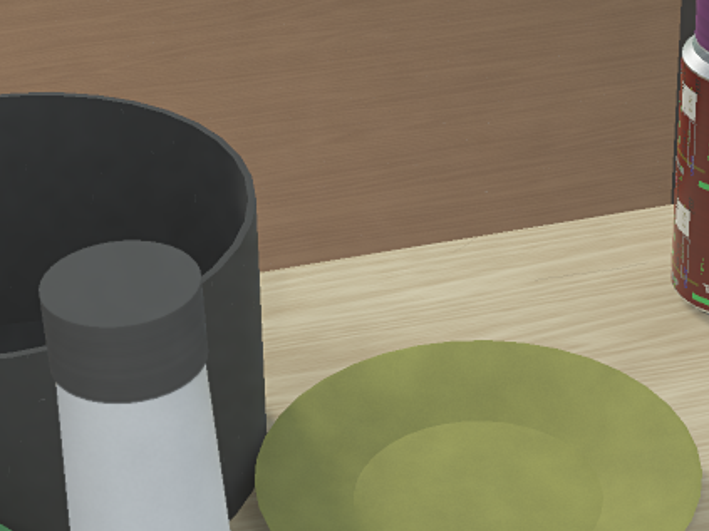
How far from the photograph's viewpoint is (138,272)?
38.0 cm

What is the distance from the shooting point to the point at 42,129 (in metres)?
0.862

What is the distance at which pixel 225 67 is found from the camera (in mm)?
2494

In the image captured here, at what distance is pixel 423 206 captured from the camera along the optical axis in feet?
7.183

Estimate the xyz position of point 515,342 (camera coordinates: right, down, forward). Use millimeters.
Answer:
(68, 33, 854)

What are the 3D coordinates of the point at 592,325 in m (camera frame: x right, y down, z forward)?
(0.106, 0.027, 0.896)

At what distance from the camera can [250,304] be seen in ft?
2.525

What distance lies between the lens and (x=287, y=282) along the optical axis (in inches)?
36.87

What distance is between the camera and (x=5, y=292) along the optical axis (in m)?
0.901

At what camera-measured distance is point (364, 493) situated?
0.795 m
